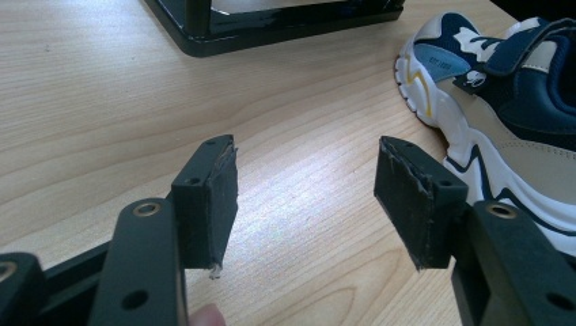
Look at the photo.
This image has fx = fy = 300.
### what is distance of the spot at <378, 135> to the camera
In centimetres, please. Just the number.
21.9

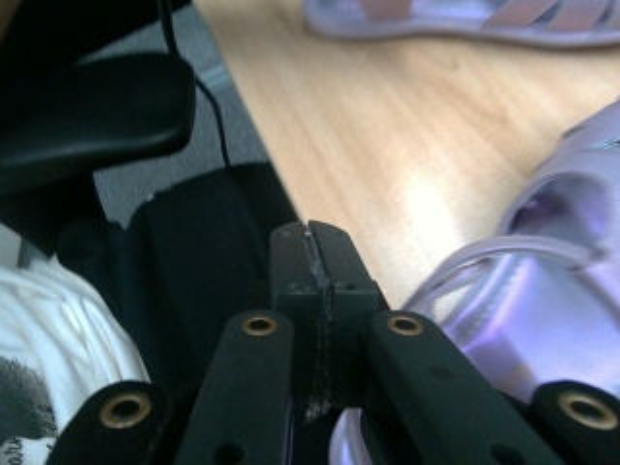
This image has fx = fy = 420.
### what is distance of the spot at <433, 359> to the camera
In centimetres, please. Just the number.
6.6

